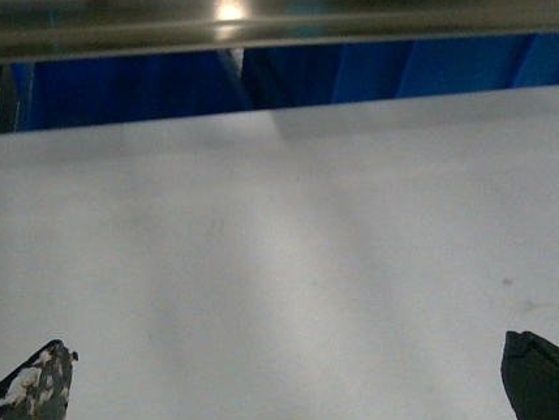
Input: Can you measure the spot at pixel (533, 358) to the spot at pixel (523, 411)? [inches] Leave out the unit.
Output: 0.4
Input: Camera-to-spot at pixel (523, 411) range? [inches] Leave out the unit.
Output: 3.9
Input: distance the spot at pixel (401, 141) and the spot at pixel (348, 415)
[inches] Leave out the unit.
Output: 8.5
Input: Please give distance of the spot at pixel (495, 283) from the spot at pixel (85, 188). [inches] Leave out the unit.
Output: 10.2
